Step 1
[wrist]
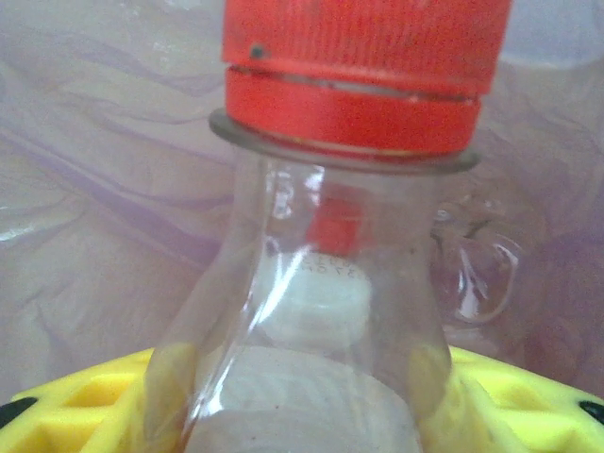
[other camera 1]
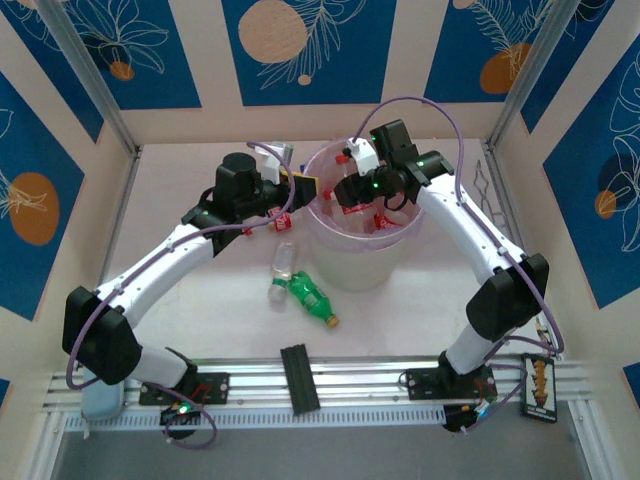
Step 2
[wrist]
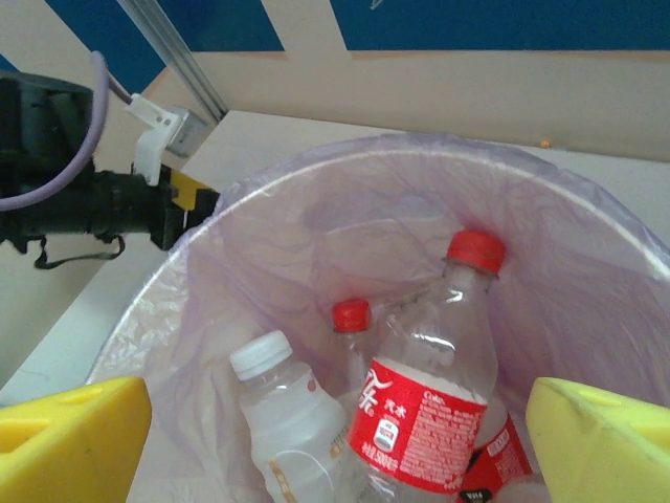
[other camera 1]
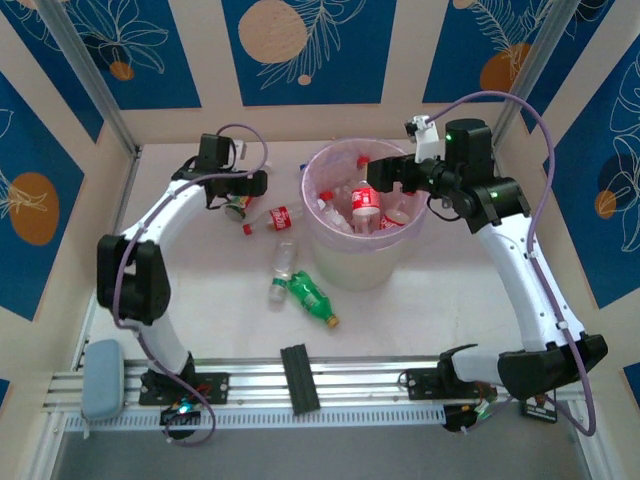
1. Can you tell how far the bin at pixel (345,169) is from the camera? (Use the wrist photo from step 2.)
The bin at pixel (345,169) sits about 22.9 cm away.
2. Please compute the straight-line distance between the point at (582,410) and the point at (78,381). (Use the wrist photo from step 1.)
8.9 cm
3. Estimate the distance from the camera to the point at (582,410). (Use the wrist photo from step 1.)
That's 6.1 cm.
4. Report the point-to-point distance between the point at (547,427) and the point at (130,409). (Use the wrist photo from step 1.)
Somewhere around 6.8 cm.
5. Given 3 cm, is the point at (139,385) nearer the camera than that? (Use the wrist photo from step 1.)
No
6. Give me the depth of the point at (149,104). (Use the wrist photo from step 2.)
Roughly 37.2 cm.
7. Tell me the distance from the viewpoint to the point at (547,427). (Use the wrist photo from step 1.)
I'd say 5.8 cm.
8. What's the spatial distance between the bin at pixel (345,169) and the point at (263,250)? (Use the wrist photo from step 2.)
Roughly 7.5 cm.
